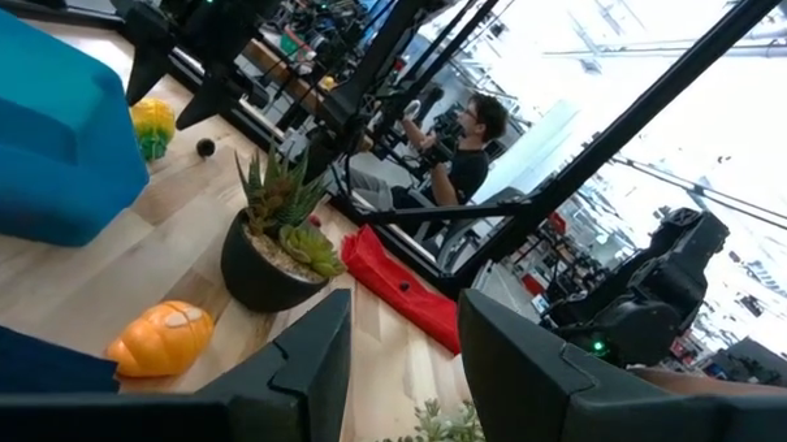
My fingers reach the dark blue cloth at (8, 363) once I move 188 millimetres left, 72 millimetres down and 73 millimetres forward.
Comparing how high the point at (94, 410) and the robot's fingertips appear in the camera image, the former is lower.
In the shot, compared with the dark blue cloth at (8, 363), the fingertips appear higher.
